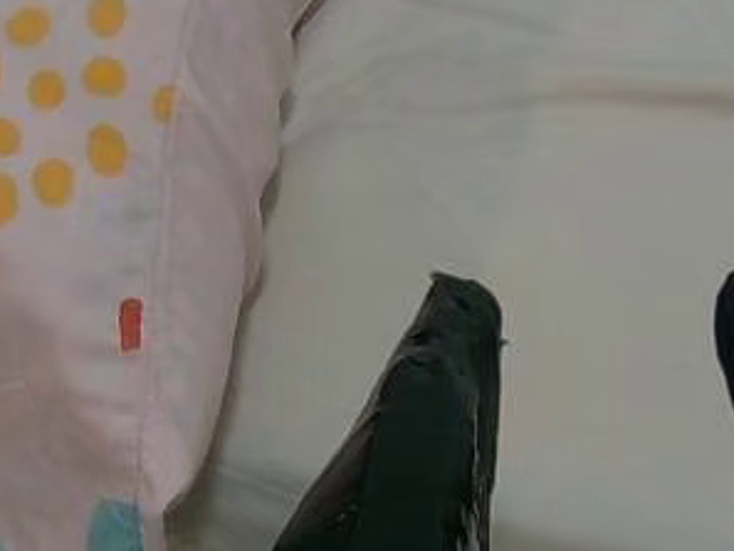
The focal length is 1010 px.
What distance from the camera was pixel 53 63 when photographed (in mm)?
360

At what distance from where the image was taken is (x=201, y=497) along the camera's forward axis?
0.42 metres

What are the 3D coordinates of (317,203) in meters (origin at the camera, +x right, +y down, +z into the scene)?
(-0.021, -0.032, 0.457)

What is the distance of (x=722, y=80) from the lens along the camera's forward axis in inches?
17.28

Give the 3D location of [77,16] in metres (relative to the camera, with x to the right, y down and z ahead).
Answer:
(-0.100, -0.091, 0.366)

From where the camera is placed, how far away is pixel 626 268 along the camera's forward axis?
40.8 centimetres

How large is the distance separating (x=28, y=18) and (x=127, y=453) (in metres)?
0.15

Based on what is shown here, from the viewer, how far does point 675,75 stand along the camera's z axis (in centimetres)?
44.7

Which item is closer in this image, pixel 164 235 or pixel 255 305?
pixel 164 235

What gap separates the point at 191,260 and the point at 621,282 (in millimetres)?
169

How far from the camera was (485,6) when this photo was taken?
1.620 ft

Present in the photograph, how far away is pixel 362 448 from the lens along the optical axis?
0.257 ft

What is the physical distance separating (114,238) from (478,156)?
17.0 centimetres

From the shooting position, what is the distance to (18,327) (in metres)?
0.35

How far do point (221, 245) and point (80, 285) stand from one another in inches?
2.36

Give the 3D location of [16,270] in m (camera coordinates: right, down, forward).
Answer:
(-0.112, -0.002, 0.345)

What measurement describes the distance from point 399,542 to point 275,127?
1.265ft

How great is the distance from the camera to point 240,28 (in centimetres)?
40.8

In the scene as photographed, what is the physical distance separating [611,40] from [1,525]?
324 millimetres
